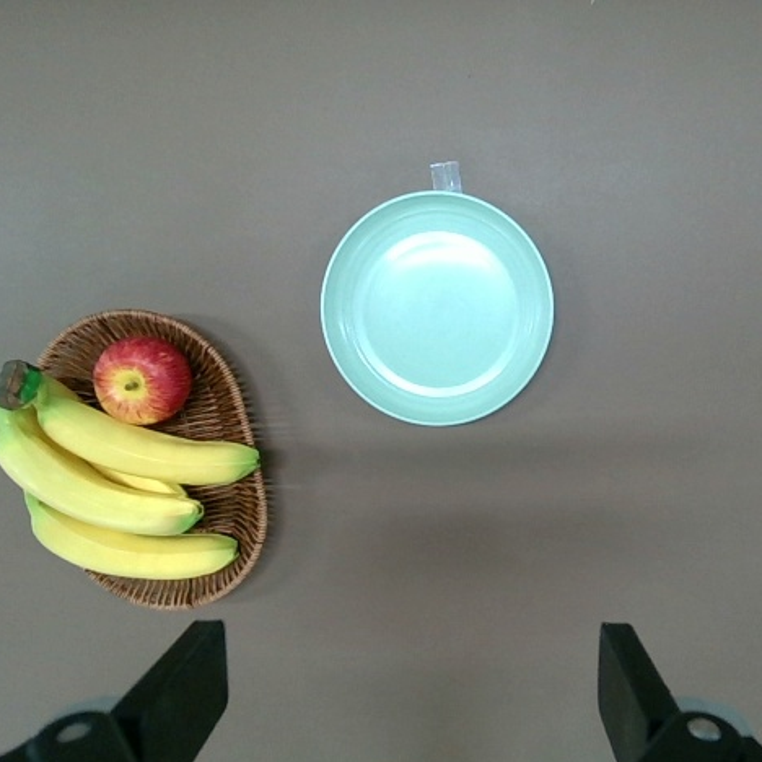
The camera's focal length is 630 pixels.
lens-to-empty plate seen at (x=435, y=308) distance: 55.2 cm
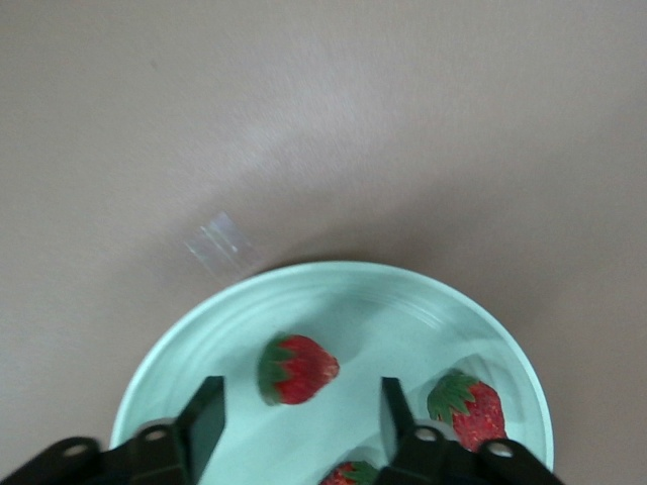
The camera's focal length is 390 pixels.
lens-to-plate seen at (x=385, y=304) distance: 18.2 cm
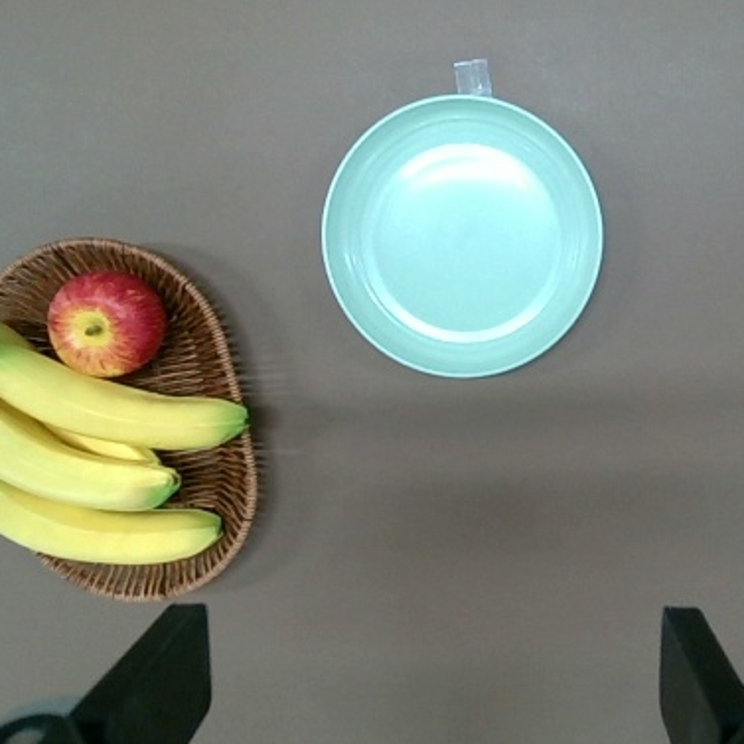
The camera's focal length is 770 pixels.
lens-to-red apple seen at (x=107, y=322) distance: 52.9 cm
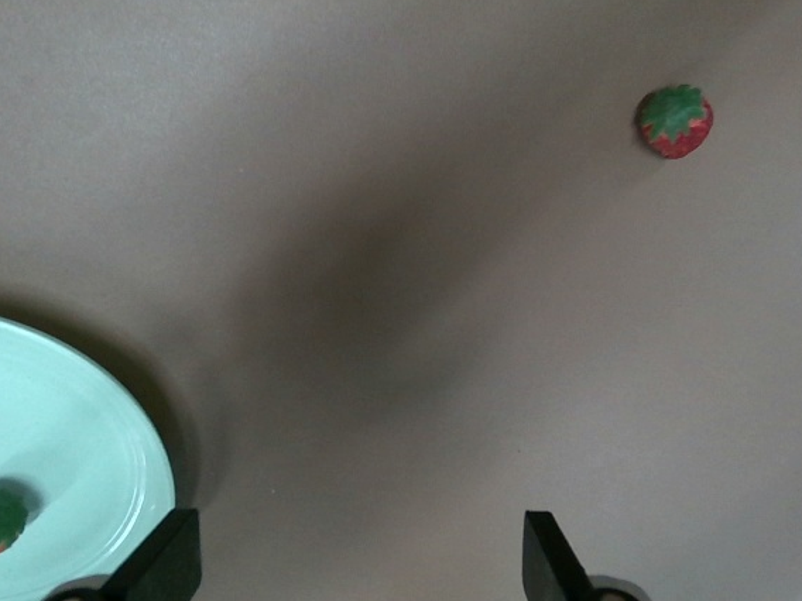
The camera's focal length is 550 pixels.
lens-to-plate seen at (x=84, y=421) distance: 26.0 cm
